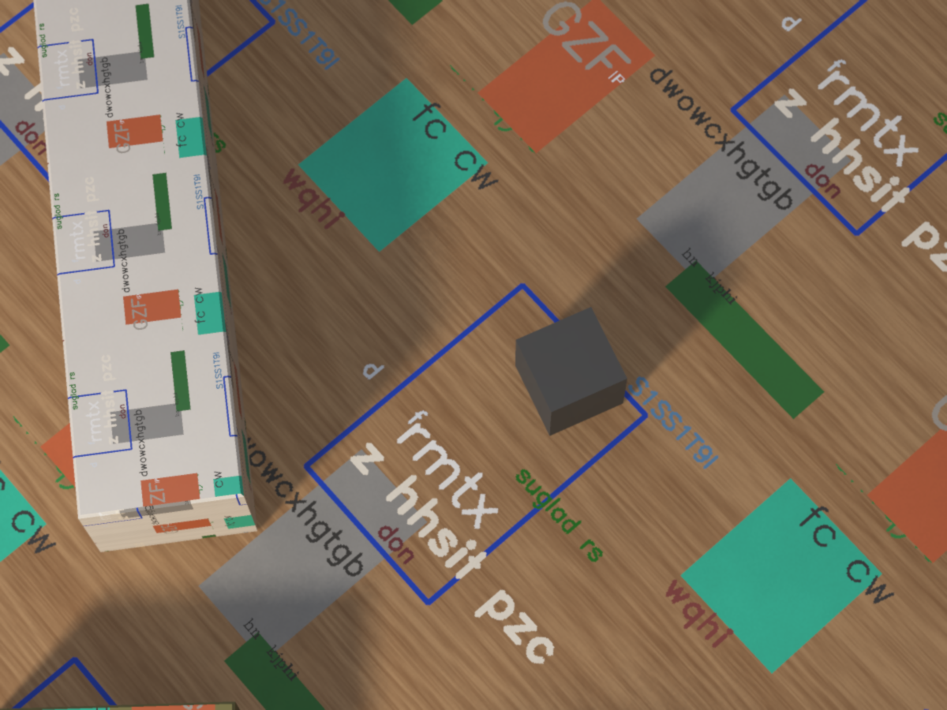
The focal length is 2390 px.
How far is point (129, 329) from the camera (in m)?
0.703
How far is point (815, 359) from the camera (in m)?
0.742
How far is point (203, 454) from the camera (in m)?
0.691
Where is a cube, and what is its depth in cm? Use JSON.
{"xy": [570, 371], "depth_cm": 71.5}
